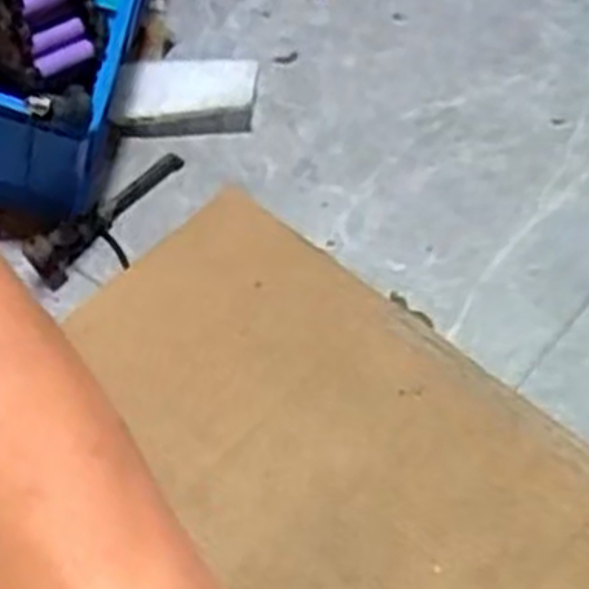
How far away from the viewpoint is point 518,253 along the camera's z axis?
928 millimetres

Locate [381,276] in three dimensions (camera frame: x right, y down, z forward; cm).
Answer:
(7.3, -1.5, 92.0)

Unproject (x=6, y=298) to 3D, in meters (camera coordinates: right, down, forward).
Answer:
(-0.090, 0.001, 0.338)

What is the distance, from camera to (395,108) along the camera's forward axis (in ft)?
3.36

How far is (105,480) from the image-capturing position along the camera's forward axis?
33.0cm

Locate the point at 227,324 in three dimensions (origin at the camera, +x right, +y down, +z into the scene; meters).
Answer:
(-0.055, 0.025, 0.895)

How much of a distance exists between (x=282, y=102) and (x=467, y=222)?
220mm

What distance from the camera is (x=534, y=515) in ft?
2.61

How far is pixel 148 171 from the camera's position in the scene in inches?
38.56

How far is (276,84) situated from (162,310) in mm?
282

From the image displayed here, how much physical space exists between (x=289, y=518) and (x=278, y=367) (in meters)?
0.13

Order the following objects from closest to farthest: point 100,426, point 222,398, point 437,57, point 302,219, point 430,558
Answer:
1. point 100,426
2. point 430,558
3. point 222,398
4. point 302,219
5. point 437,57

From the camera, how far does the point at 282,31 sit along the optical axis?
1.08 m

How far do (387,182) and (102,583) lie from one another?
70.0cm

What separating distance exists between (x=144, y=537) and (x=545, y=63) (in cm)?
84.1

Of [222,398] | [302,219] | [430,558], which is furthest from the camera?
[302,219]

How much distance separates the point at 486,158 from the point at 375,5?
0.738 feet

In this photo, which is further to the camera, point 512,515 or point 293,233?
point 293,233

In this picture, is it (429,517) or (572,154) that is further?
(572,154)

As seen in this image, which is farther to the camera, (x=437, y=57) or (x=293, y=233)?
(x=437, y=57)

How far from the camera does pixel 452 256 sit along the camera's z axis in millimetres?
923

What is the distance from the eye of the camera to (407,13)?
1.09 m

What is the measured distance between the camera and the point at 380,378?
2.777 ft
